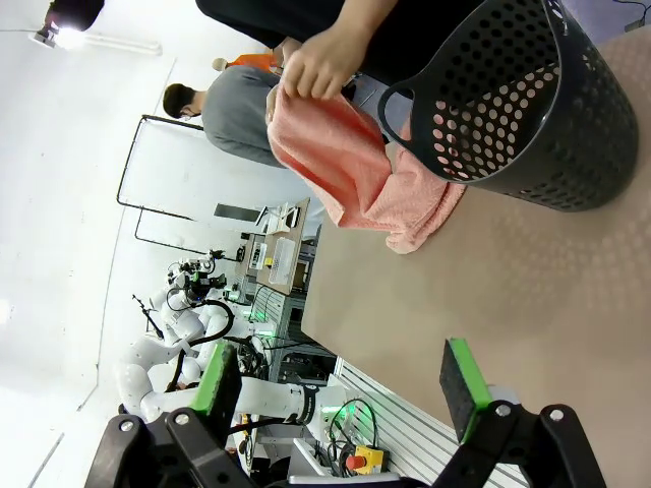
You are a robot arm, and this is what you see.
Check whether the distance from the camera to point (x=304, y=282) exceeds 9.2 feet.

No

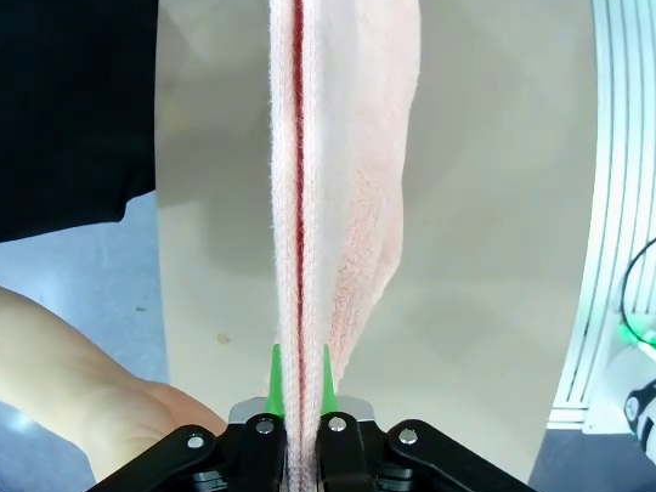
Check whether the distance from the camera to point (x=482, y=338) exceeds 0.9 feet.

Yes

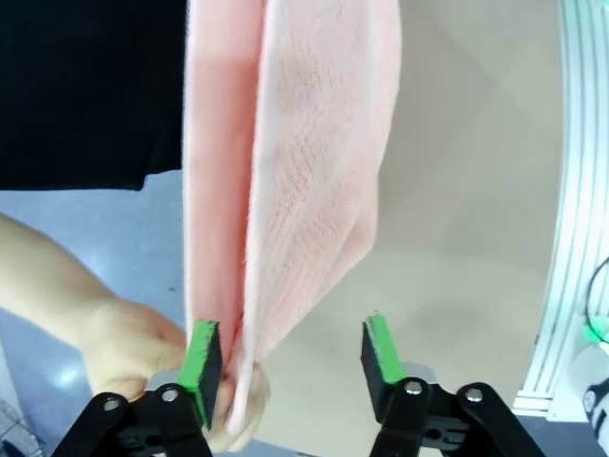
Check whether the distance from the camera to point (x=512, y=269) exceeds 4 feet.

No

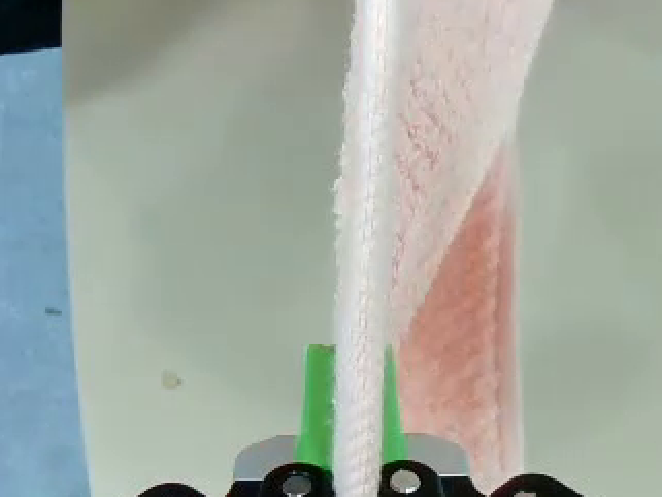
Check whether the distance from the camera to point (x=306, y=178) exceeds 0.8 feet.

Yes

